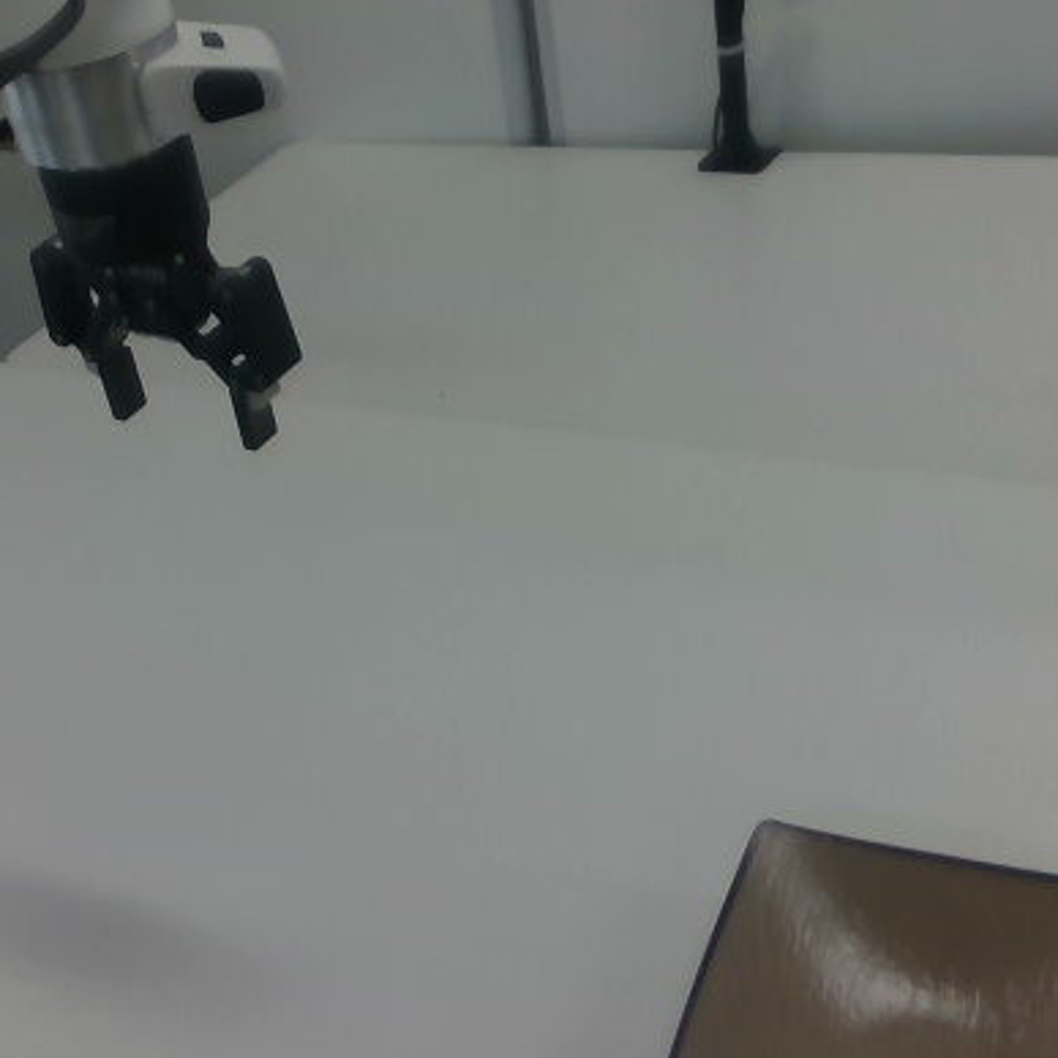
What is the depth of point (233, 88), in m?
0.763
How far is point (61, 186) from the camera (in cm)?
77.8
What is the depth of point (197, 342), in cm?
82.1
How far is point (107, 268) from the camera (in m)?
0.797
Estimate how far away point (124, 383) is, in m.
0.901
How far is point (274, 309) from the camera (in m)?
0.813
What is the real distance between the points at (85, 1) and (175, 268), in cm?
14.0
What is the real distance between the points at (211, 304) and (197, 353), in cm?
2.7
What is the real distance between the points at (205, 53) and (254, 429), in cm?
19.3
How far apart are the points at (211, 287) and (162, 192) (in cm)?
5.5
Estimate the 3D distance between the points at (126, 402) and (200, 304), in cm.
11.2
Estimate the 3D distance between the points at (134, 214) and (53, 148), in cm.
4.9
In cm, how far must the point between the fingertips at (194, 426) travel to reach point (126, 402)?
4.5
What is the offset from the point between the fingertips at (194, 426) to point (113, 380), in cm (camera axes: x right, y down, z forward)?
-4.5, -2.5, 0.4
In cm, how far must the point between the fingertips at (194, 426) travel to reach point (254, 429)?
5.2
